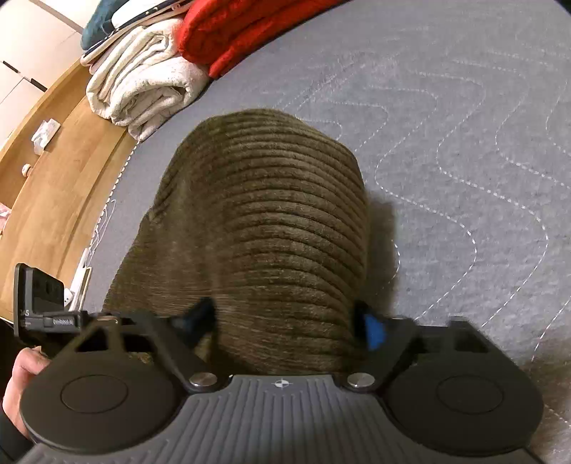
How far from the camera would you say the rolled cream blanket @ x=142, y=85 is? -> About 765 millimeters.
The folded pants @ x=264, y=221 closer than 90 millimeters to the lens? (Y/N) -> N.
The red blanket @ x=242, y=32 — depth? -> About 632 millimeters.
